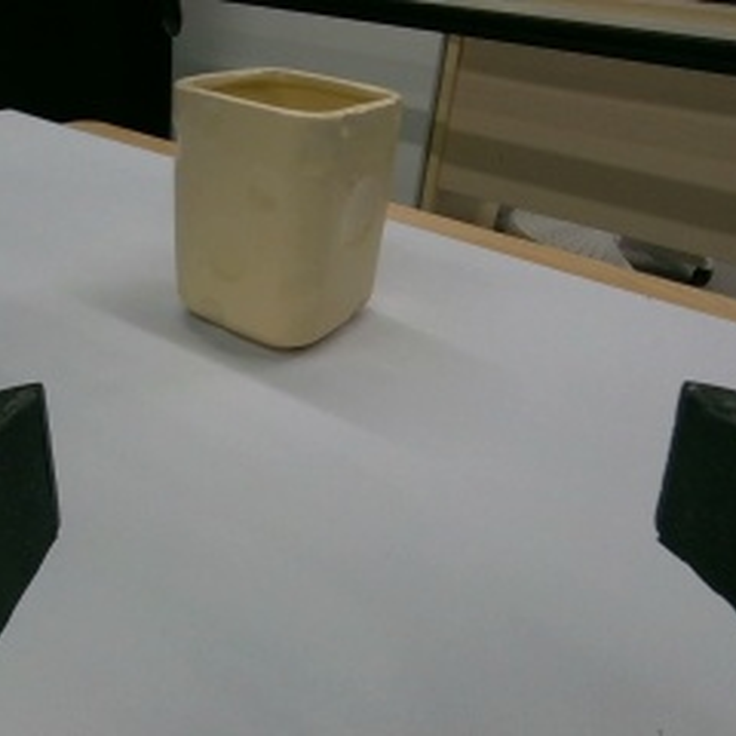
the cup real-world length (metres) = 0.14
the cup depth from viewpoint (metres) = 0.25
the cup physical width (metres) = 0.10
